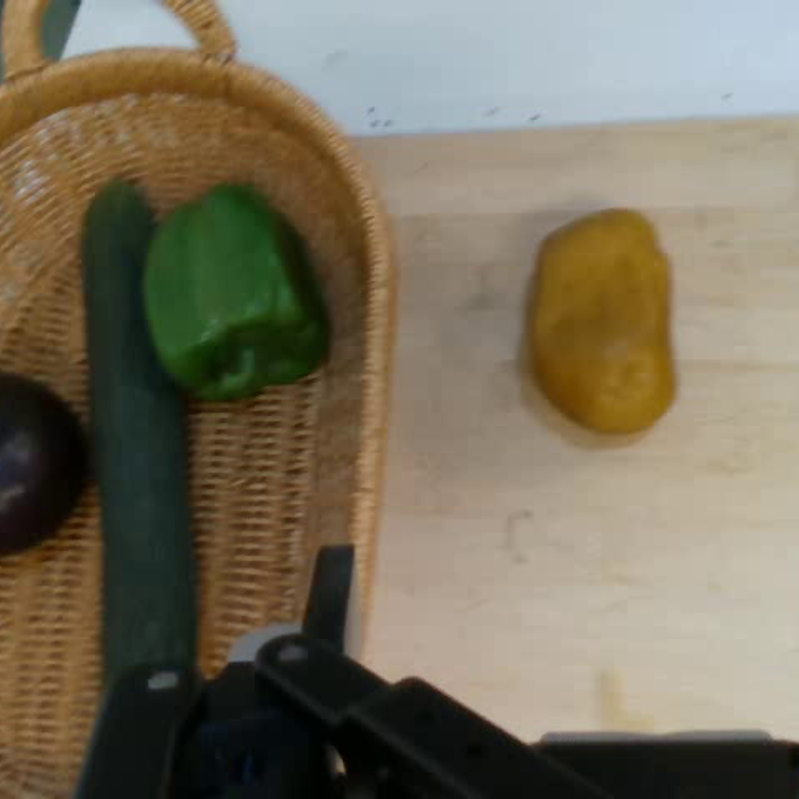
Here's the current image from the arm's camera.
(1) What is the length of the potato located at x=600, y=320 at its widest or tallest, whichever is longer? In millimeters, please.
Solution: 91 millimetres
(2) Judging by the image, how wide do you think the potato located at x=600, y=320 is? In millimeters, please.
Solution: 56 millimetres
(3) Find the real distance, not the image one, between the board located at x=754, y=498 and the cucumber located at x=138, y=468. In millimeters, please.
Solution: 245 millimetres
